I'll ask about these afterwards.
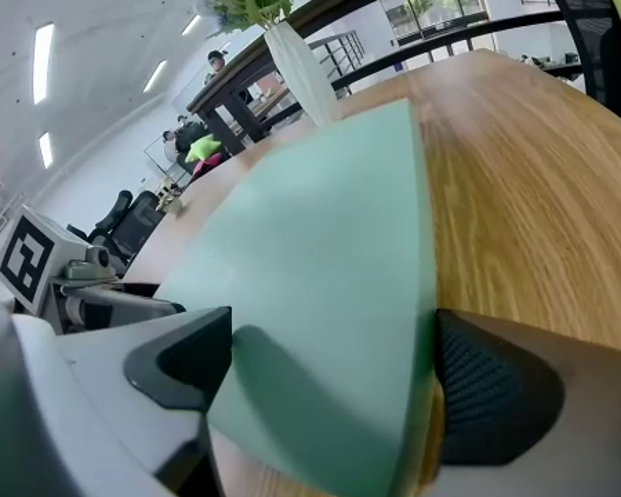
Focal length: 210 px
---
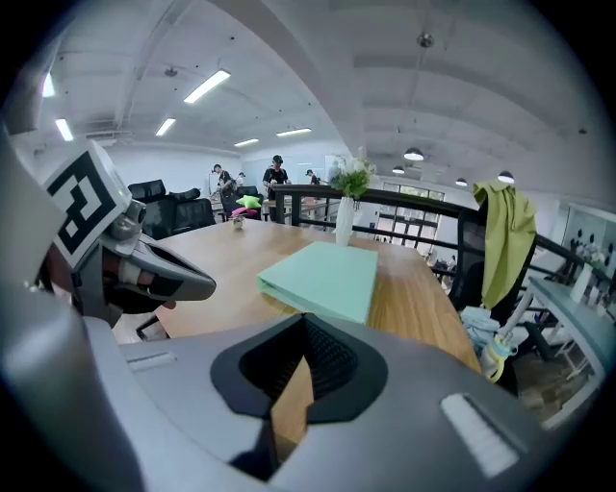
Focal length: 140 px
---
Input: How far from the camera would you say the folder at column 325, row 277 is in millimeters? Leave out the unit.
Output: 323
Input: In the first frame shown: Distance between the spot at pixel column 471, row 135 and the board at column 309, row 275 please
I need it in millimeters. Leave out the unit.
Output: 210
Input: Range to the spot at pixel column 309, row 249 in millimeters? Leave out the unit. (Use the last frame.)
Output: 471
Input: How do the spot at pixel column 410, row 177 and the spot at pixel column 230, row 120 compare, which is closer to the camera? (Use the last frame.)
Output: spot at pixel column 230, row 120
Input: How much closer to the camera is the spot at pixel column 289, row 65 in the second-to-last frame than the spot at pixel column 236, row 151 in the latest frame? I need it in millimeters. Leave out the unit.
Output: 5233
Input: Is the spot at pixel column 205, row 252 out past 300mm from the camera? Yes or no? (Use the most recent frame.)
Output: yes
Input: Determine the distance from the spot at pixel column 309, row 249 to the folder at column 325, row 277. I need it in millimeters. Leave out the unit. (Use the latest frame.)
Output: 162
